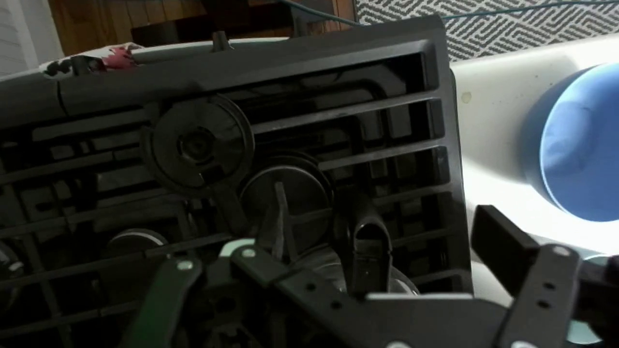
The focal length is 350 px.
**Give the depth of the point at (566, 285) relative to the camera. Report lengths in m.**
0.092

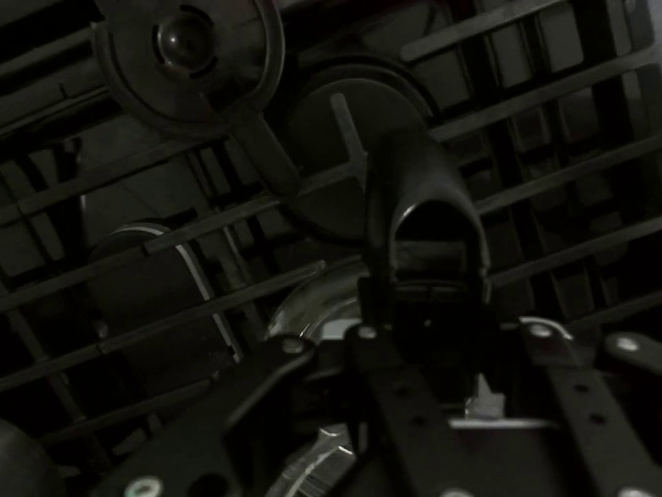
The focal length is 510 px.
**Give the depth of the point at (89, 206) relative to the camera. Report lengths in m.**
0.370

